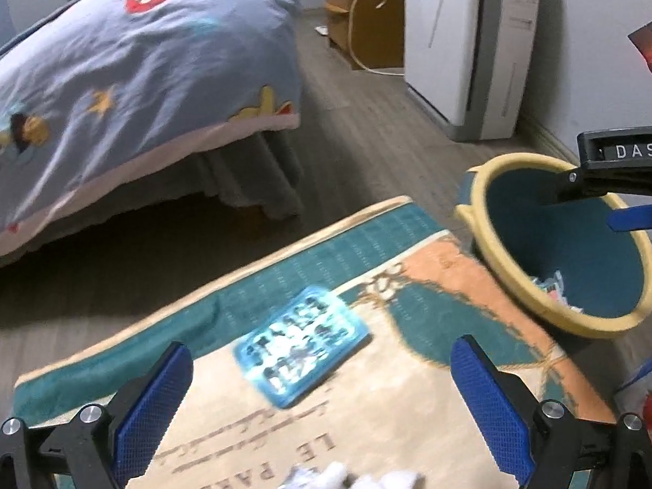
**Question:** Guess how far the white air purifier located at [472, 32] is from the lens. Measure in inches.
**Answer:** 23.7 in

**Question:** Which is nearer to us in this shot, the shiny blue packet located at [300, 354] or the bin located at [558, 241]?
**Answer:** the shiny blue packet

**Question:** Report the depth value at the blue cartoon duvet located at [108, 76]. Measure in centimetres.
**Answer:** 32.9 cm

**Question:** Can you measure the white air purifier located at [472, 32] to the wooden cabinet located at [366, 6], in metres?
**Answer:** 0.630 m

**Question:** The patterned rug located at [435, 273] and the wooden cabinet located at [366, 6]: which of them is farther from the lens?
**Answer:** the wooden cabinet

